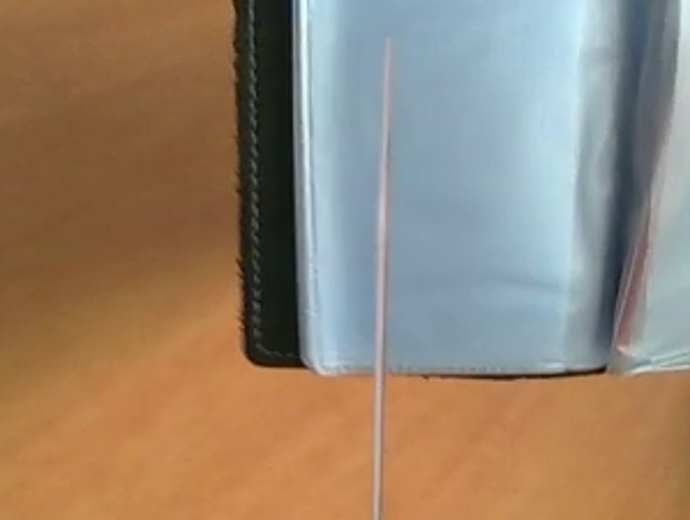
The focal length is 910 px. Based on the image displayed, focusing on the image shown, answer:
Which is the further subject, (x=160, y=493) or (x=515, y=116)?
(x=160, y=493)

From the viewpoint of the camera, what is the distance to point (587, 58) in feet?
0.54

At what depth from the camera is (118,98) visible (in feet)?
1.49

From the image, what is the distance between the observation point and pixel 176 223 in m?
0.43

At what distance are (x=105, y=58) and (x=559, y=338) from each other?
0.35 m

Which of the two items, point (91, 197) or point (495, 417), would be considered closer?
point (91, 197)

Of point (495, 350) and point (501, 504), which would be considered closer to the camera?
point (495, 350)

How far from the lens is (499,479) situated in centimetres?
44.1

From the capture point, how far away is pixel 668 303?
179 mm

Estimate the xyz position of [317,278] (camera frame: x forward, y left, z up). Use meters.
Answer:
(0.179, 0.005, -0.004)

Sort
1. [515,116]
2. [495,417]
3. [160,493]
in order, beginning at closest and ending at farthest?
1. [515,116]
2. [160,493]
3. [495,417]

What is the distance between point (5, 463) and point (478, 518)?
0.21 m

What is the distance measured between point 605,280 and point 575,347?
1.5cm

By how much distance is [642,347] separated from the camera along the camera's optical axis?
0.589ft

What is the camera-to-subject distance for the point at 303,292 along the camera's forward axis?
18.1 centimetres

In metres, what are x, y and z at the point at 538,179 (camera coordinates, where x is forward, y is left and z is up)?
(0.172, -0.037, 0.015)

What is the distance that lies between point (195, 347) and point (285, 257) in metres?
0.23

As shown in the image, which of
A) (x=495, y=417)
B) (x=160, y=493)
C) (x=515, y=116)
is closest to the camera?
(x=515, y=116)

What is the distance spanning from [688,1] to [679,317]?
0.06 meters

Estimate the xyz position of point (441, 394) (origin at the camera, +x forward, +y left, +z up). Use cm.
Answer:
(45.4, -4.9, -6.8)

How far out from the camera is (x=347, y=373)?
18.6 centimetres

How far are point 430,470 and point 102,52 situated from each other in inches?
10.52

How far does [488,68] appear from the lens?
0.545 feet
